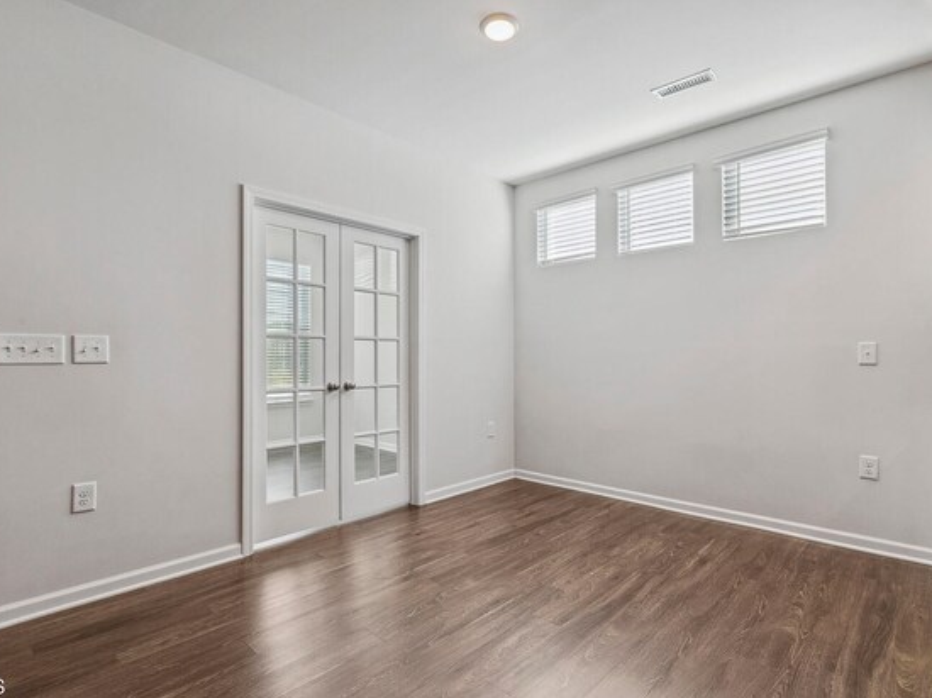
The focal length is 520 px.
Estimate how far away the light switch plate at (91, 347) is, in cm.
239.6
